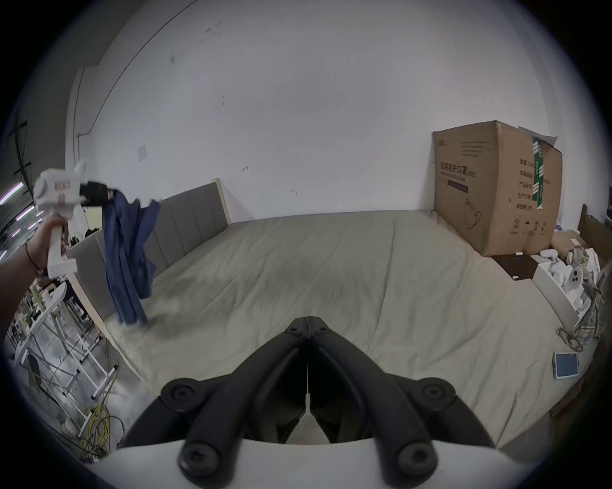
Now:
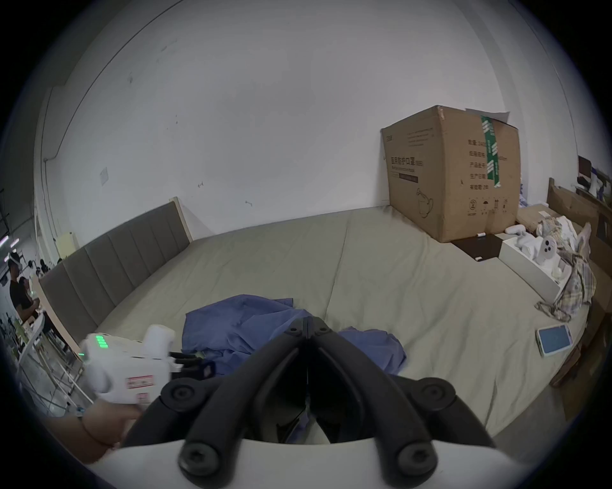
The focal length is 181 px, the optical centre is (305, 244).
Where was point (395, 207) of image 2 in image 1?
[439, 213]
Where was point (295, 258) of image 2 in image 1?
[345, 254]
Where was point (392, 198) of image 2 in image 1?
[437, 203]
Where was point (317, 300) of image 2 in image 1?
[370, 300]
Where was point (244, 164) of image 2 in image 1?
[293, 152]
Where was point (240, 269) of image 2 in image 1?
[287, 258]
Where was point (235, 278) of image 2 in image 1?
[282, 267]
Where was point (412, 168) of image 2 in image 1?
[463, 178]
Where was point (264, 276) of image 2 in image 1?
[313, 269]
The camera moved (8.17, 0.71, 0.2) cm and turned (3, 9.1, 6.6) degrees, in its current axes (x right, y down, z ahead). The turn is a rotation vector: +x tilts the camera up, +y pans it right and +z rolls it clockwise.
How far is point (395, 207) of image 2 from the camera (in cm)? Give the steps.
Match in image 1: (439, 213)
Lens distortion: too large to triangulate
Depth by eye: about 101.8 cm
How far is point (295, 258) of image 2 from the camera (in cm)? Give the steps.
Match in image 1: (345, 254)
Lens distortion: small
With the camera's turn undone = (345, 254) rotated by (-3, -9.1, -6.6) degrees = (317, 260)
Shift in x = 317 - 295 = 22 px
Pixels from centre = 317 - 305 = 12 px
Depth = (focal length * move right - pixels from centre * move ahead) / shift = (181 * 8.17 - 12 * 0.2) / 22 = (1478.77 - 2.4) / 22 = 1476.37 / 22 = 67.1 cm
